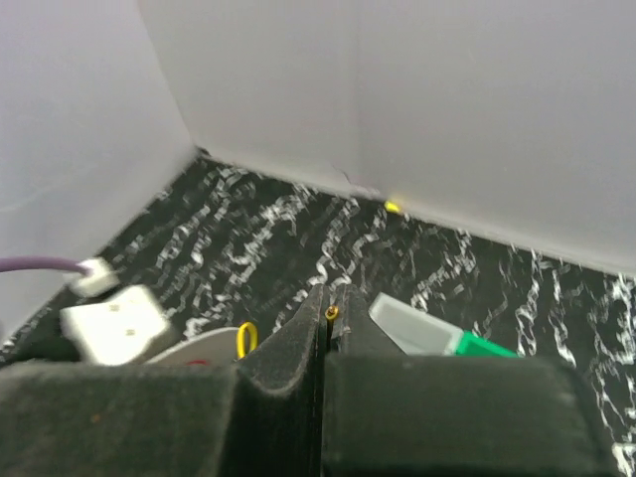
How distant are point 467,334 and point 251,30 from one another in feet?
1.88

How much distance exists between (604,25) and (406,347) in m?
0.47

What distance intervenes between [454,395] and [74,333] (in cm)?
30.1

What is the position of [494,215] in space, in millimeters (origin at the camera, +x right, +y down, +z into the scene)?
(307, -41, 724)

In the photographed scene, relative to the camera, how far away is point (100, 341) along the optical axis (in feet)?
0.89

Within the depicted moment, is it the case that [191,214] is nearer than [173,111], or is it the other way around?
[191,214]

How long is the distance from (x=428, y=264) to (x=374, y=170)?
20.6 centimetres

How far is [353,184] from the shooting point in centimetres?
83.8

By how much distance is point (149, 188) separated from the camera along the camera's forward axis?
89.7 centimetres

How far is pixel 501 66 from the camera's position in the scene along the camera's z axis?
55.3 centimetres

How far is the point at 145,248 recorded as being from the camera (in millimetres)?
802

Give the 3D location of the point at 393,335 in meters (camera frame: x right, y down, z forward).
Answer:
(0.109, 0.140, 0.614)

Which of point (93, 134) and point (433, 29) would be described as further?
point (93, 134)

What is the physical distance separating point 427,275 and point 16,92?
0.67 m

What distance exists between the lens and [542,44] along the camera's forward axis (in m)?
0.51

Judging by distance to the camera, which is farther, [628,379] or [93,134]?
[93,134]

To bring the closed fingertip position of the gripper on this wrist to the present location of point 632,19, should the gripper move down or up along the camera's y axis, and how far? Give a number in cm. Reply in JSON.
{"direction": "up", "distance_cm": 26.4}

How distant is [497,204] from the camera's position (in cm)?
70.6

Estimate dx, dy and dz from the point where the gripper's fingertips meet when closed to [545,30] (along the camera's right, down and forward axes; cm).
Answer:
(26.9, -27.2, 34.8)

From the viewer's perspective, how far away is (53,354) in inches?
11.40

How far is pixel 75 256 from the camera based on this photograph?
0.80 meters

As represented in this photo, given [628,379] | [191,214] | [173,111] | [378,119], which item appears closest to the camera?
[628,379]

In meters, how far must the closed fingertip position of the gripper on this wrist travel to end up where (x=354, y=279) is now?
0.56

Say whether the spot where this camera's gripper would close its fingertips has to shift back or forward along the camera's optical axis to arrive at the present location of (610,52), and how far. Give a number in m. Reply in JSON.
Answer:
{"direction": "forward", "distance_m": 0.329}

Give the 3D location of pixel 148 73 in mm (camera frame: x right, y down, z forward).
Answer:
(-314, -309, 835)

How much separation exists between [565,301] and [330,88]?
50.6cm

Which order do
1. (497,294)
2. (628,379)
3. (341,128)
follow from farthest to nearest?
(341,128) → (497,294) → (628,379)
